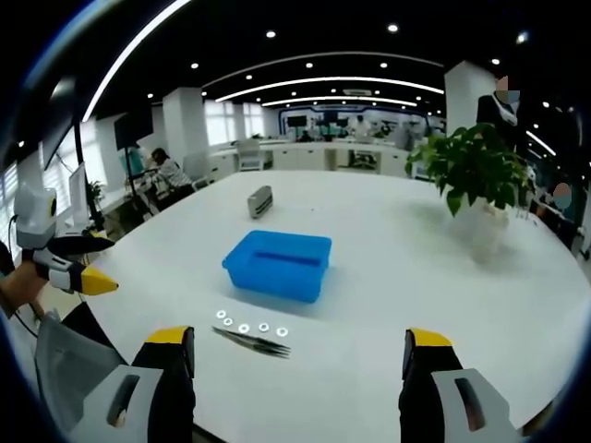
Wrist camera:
proximity winner the blue rectangular container near [278, 263] vs the point at [331, 120]: The blue rectangular container near [278, 263]
dist the white table near [443, 287] to the dark tweezers near [254, 343]: 1 foot
the white table near [443, 287] camera range: 1 foot
dist the blue rectangular container near [278, 263] to the point at [429, 122]: 20 feet
the point at [198, 93] camera depth: 10 feet
